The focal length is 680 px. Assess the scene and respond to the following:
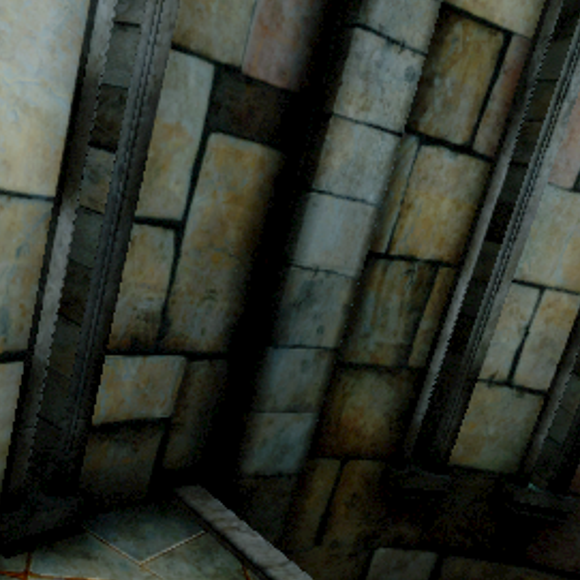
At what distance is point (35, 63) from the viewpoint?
7.24 ft

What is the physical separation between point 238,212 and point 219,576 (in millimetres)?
1626

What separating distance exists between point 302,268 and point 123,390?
3.45 ft

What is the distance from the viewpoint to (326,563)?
14.0ft

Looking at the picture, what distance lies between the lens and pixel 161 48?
8.45ft

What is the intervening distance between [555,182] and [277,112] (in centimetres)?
190

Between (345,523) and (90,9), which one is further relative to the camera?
(345,523)

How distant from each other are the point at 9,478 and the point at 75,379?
1.53ft

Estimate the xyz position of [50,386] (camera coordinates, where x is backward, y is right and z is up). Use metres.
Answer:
(-2.82, -1.04, -0.42)

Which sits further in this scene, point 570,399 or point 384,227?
point 570,399

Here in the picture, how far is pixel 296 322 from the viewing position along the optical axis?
3.45 m

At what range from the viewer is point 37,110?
2.26m

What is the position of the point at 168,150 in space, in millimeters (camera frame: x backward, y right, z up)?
(-2790, -510, 557)

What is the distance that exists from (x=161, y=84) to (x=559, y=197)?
261 cm

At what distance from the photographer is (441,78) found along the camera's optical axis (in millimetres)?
3720

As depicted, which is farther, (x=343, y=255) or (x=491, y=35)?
(x=491, y=35)

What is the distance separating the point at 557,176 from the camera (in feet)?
13.8

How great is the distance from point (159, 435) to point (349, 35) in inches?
80.4

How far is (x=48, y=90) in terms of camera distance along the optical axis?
2.28 metres

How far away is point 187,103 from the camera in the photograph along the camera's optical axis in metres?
2.80

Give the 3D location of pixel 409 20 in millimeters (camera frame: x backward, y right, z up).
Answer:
(-3340, 531, 1237)

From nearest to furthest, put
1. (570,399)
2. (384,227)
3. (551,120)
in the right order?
(384,227), (551,120), (570,399)

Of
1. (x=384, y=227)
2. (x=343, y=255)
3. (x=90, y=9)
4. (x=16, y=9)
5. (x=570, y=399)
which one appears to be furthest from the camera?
(x=570, y=399)
